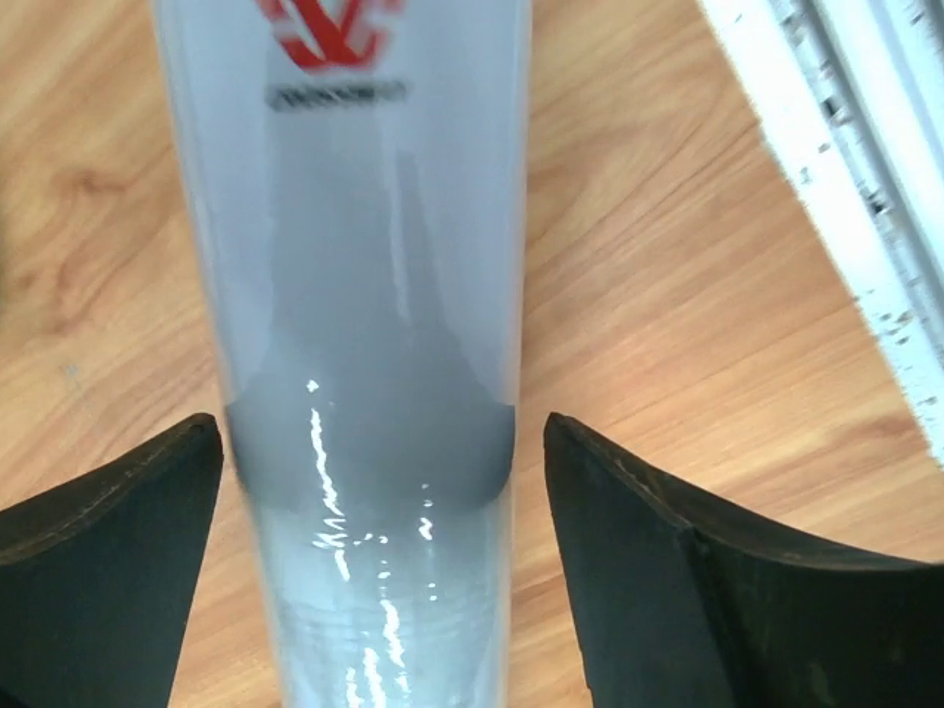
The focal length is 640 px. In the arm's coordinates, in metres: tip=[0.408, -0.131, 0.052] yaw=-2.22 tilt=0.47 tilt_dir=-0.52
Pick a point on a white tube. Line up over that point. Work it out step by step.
White tube: pixel (350, 99)
Spot straight below the gripper: (356, 426)
Offset right in the picture ≈ 0.004 m
Offset up in the picture ≈ 0.073 m
Picture right, in the arm's axes = (cos(yaw), sin(yaw)) = (cos(-2.22), sin(-2.22)) = (-0.605, -0.797)
Picture up, in the arm's axes = (-sin(yaw), cos(yaw)) = (0.797, -0.605)
Move = offset right × picture right + offset up × picture up = 0.004 × (-0.605, -0.797) + 0.073 × (0.797, -0.605) = (0.056, -0.047) m
Goal = tip + move = (0.408, -0.131) + (0.056, -0.047) = (0.464, -0.178) m
Distance to move = √(0.056² + (-0.047)²) = 0.073 m
Lined up before the move (within 0.02 m)? 0.073 ≥ 0.02, so no
